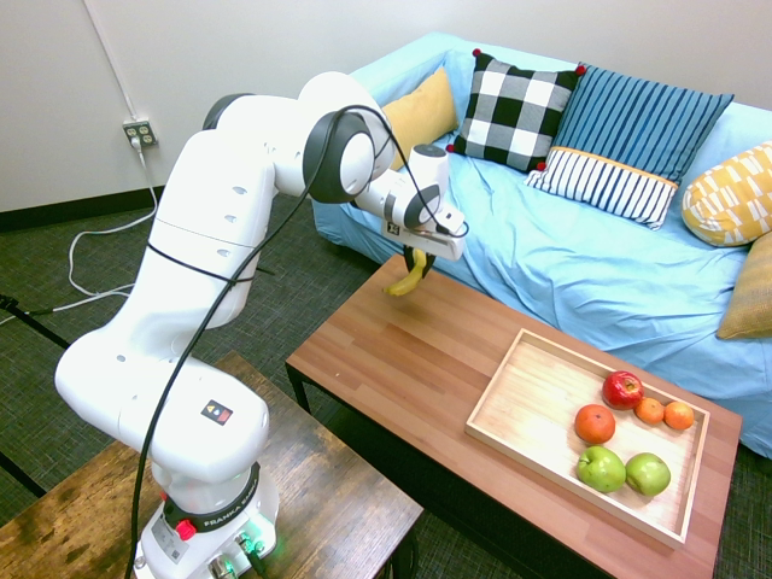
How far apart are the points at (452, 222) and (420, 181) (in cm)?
15.2
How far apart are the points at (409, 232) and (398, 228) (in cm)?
2.8
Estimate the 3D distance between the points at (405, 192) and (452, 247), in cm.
21.4
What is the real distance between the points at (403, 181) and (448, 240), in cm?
20.4
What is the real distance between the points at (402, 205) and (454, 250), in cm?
21.3
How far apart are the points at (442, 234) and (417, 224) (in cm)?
13.0
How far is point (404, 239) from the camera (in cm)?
113.8
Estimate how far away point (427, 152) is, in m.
0.940
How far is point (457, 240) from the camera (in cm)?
105.6
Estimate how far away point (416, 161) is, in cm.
94.0
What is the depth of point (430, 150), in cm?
95.0
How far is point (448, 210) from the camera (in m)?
1.057
